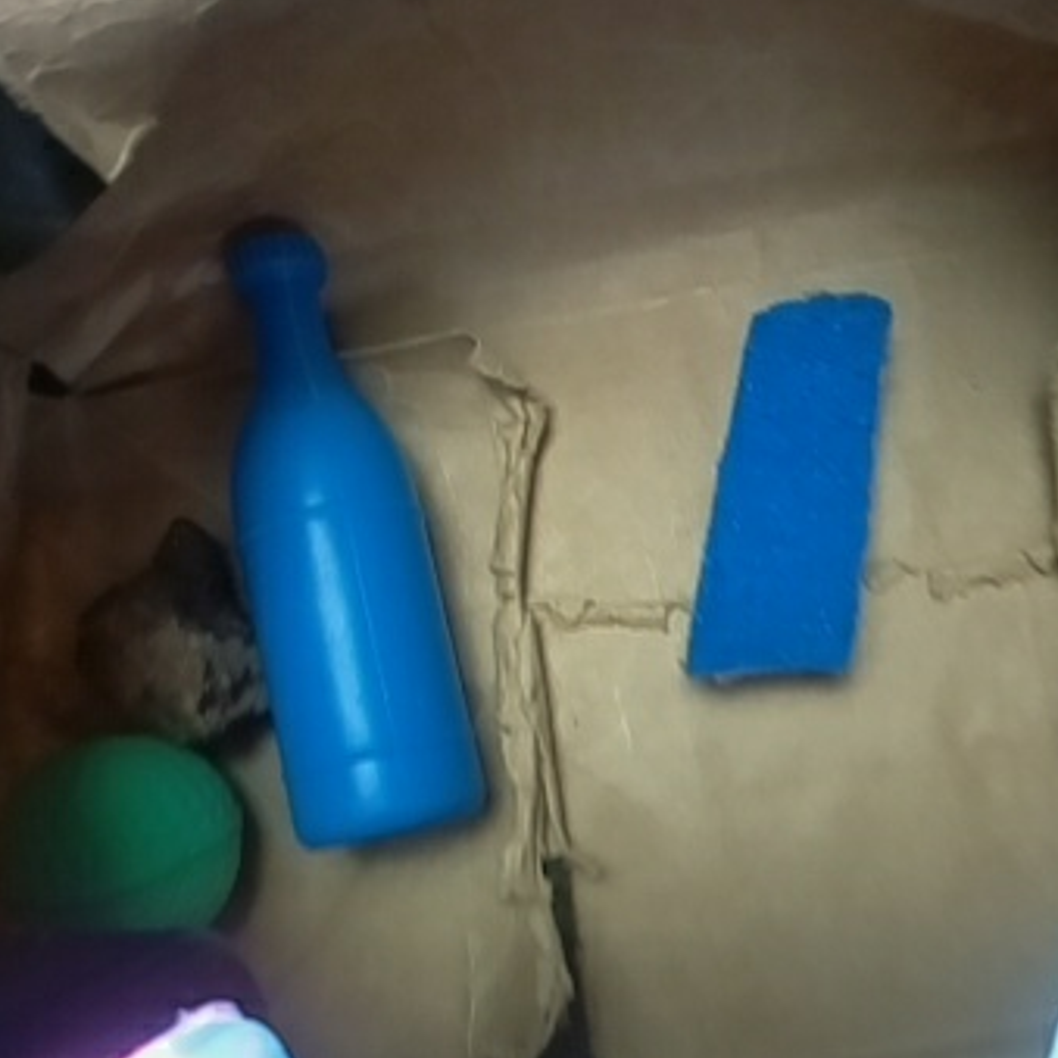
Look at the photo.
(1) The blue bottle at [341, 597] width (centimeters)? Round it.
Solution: ~3 centimeters
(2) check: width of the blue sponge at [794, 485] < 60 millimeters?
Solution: Yes
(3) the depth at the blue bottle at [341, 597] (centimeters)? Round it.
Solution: ~17 centimeters
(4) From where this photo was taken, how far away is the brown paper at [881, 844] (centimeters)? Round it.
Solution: ~19 centimeters
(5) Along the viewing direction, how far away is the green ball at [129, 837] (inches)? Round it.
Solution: ~7 inches
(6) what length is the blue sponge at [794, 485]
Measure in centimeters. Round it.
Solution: ~7 centimeters
